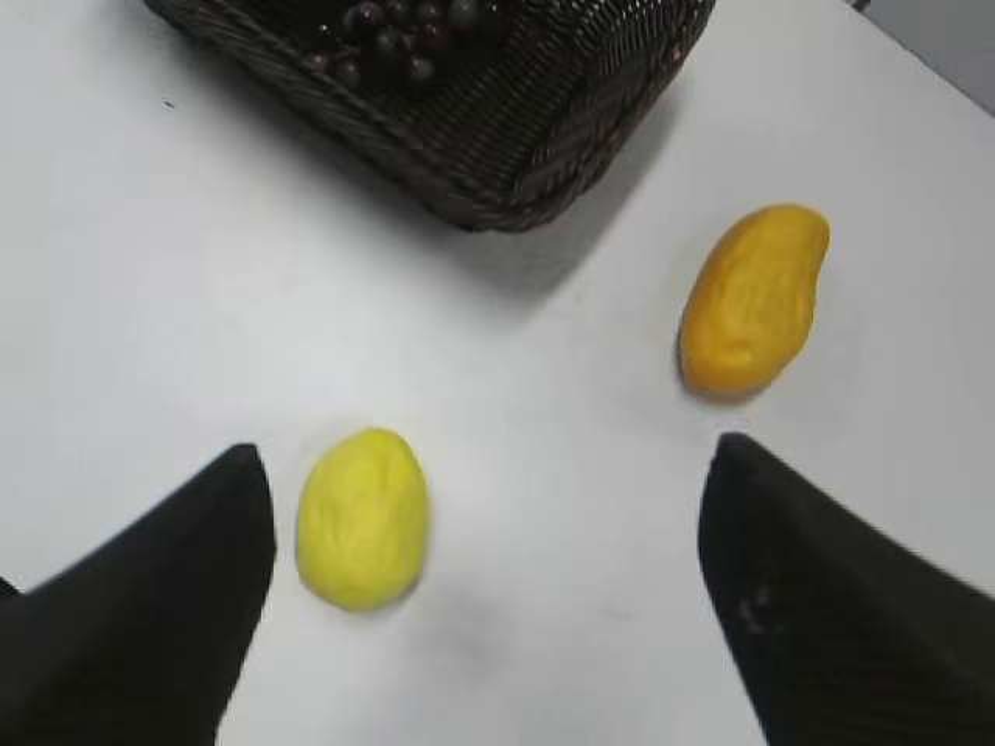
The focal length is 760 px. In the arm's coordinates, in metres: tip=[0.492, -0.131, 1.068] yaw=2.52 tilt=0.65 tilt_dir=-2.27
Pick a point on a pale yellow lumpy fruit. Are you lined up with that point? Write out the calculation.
Pale yellow lumpy fruit: at (364, 501)
Going straight down, the gripper lands at: (453, 513)
Error right in the picture ≈ -0.040 m
Error up in the picture ≈ 0.006 m
Picture right, in the arm's axes = (cos(yaw), sin(yaw)) = (cos(2.52), sin(2.52)) = (-0.813, 0.582)
Picture up, in the arm's axes = (-sin(yaw), cos(yaw)) = (-0.582, -0.813)
Move = error right × picture right + error up × picture up = -0.040 × (-0.813, 0.582) + 0.006 × (-0.582, -0.813) = (0.029, -0.028) m
Goal = tip + move = (0.492, -0.131) + (0.029, -0.028) = (0.521, -0.159) m
Distance to move = √(0.029² + (-0.028)²) = 0.040 m
Lined up (within 0.02 m)? 0.040 ≥ 0.02, so no
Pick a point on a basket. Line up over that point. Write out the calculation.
Basket: at (513, 135)
Going straight down, the gripper lands at: (453, 513)
Error right in the picture ≈ 0.035 m
Error up in the picture ≈ 0.211 m
Picture right, in the arm's axes = (cos(yaw), sin(yaw)) = (cos(2.52), sin(2.52)) = (-0.813, 0.582)
Picture up, in the arm's axes = (-sin(yaw), cos(yaw)) = (-0.582, -0.813)
Move = error right × picture right + error up × picture up = 0.035 × (-0.813, 0.582) + 0.211 × (-0.582, -0.813) = (-0.151, -0.151) m
Goal = tip + move = (0.492, -0.131) + (-0.151, -0.151) = (0.341, -0.282) m
Distance to move = √((-0.151)² + (-0.151)²) = 0.214 m
Already lined up (within 0.02 m)? 0.214 ≥ 0.02, so no
